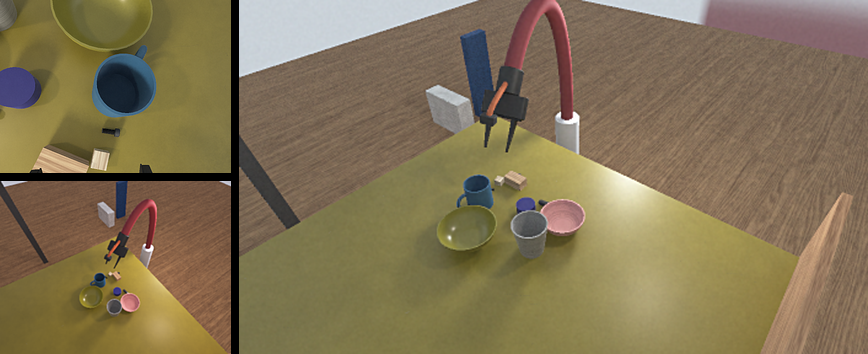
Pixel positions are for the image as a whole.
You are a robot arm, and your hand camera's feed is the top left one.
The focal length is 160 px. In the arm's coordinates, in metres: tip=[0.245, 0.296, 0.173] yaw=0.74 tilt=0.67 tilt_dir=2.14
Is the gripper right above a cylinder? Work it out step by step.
Cylinder: at (18, 88)
Where the gripper would land, going straight down: (89, 141)
Offset right in the image ≈ -0.092 m
Offset up in the image ≈ 0.074 m
Image right, in the arm's axes = (cos(yaw), sin(yaw)) = (cos(0.74), sin(0.74)) = (0.738, 0.674)
Image up, in the arm's axes = (-sin(yaw), cos(yaw)) = (-0.674, 0.738)
Move = offset right × image right + offset up × image up = -0.092 × (0.738, 0.674) + 0.074 × (-0.674, 0.738) = (-0.118, -0.007) m
Goal = tip + move = (0.245, 0.296) + (-0.118, -0.007) = (0.127, 0.289) m
Distance to move = √((-0.118)² + (-0.007)²) = 0.118 m
Lined up (within 0.02 m)? 0.118 ≥ 0.02, so no
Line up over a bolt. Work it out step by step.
Bolt: at (111, 131)
Where the gripper would land, going straight down: (89, 141)
Offset right in the image ≈ 0.033 m
Offset up in the image ≈ 0.014 m
Image right, in the arm's axes = (cos(yaw), sin(yaw)) = (cos(0.74), sin(0.74)) = (0.738, 0.674)
Image up, in the arm's axes = (-sin(yaw), cos(yaw)) = (-0.674, 0.738)
Move = offset right × image right + offset up × image up = 0.033 × (0.738, 0.674) + 0.014 × (-0.674, 0.738) = (0.015, 0.033) m
Goal = tip + move = (0.245, 0.296) + (0.015, 0.033) = (0.260, 0.329) m
Distance to move = √(0.015² + 0.033²) = 0.036 m
Already lined up (within 0.02 m)? 0.036 ≥ 0.02, so no
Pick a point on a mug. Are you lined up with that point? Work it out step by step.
Mug: at (124, 85)
Where the gripper would land, going straight down: (89, 141)
Offset right in the image ≈ 0.056 m
Offset up in the image ≈ 0.087 m
Image right, in the arm's axes = (cos(yaw), sin(yaw)) = (cos(0.74), sin(0.74)) = (0.738, 0.674)
Image up, in the arm's axes = (-sin(yaw), cos(yaw)) = (-0.674, 0.738)
Move = offset right × image right + offset up × image up = 0.056 × (0.738, 0.674) + 0.087 × (-0.674, 0.738) = (-0.017, 0.102) m
Goal = tip + move = (0.245, 0.296) + (-0.017, 0.102) = (0.228, 0.398) m
Distance to move = √((-0.017)² + 0.102²) = 0.103 m
Lined up (within 0.02 m)? 0.103 ≥ 0.02, so no
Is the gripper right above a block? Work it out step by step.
Block: at (99, 159)
Where the gripper would land, going straight down: (89, 141)
Offset right in the image ≈ 0.015 m
Offset up in the image ≈ -0.022 m
Image right, in the arm's axes = (cos(yaw), sin(yaw)) = (cos(0.74), sin(0.74)) = (0.738, 0.674)
Image up, in the arm's axes = (-sin(yaw), cos(yaw)) = (-0.674, 0.738)
Move = offset right × image right + offset up × image up = 0.015 × (0.738, 0.674) + (-0.022) × (-0.674, 0.738) = (0.026, -0.006) m
Goal = tip + move = (0.245, 0.296) + (0.026, -0.006) = (0.271, 0.290) m
Distance to move = √(0.026² + (-0.006)²) = 0.027 m
Lined up (within 0.02 m)? 0.027 ≥ 0.02, so no
